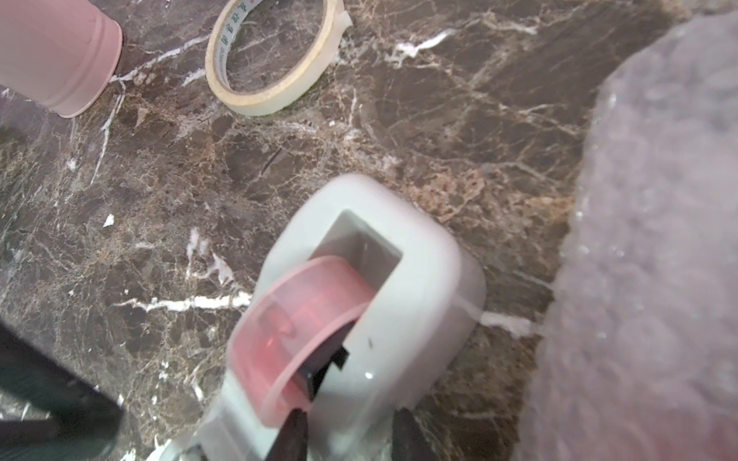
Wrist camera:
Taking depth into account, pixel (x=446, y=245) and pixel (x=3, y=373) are 11.3 cm apart.
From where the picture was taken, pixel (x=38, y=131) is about 29.0 cm away.
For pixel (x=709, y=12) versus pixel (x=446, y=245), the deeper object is pixel (x=709, y=12).
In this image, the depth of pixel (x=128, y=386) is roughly 17.5 cm.
